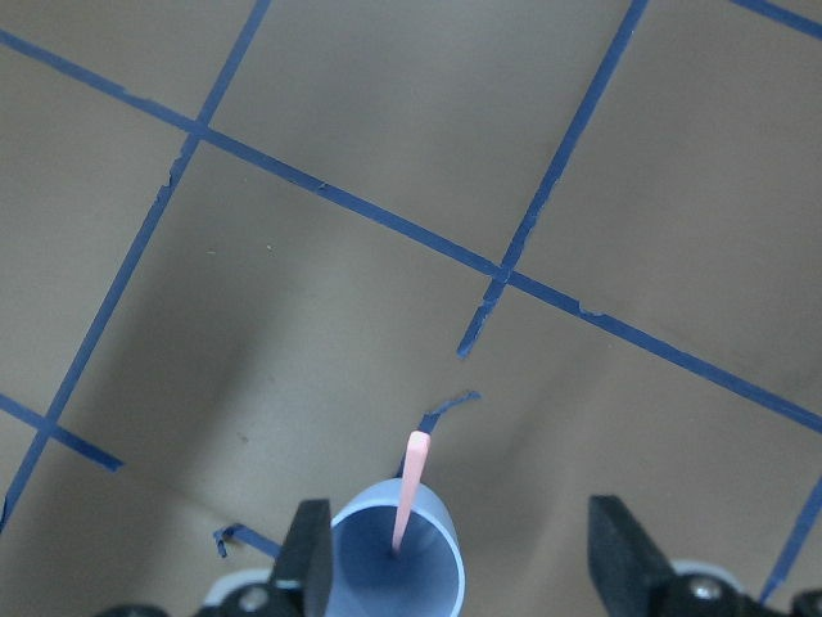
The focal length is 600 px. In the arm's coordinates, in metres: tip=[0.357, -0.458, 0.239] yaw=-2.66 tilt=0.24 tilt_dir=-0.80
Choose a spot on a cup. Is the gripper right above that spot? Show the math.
Cup: at (415, 584)
Spot straight below the gripper: (459, 436)
Error right in the image ≈ -0.029 m
Error up in the image ≈ -0.085 m
Image right, in the arm's axes = (cos(yaw), sin(yaw)) = (cos(-2.66), sin(-2.66)) = (-0.886, -0.463)
Image up, in the arm's axes = (-sin(yaw), cos(yaw)) = (0.463, -0.886)
Move = error right × image right + error up × image up = -0.029 × (-0.886, -0.463) + (-0.085) × (0.463, -0.886) = (-0.014, 0.089) m
Goal = tip + move = (0.357, -0.458) + (-0.014, 0.089) = (0.343, -0.369) m
Length of the move = √((-0.014)² + 0.089²) = 0.090 m
Lined up (within 0.02 m)? 0.090 ≥ 0.02, so no
